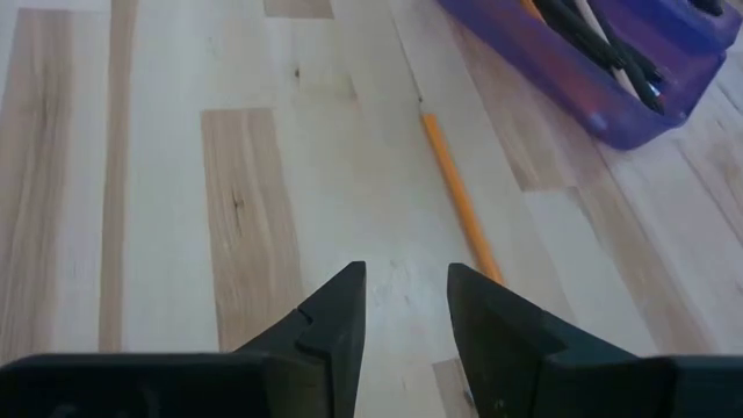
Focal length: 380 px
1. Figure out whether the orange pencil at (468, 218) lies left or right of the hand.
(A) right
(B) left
A
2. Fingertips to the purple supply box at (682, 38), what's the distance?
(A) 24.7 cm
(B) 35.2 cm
B
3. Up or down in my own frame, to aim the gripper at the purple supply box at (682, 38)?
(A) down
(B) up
B
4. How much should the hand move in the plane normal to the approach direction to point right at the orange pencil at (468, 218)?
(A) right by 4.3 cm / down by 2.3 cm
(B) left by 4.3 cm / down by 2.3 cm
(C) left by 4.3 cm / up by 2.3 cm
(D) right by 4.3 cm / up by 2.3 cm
A
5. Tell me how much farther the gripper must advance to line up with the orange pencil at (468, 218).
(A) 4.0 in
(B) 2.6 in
A
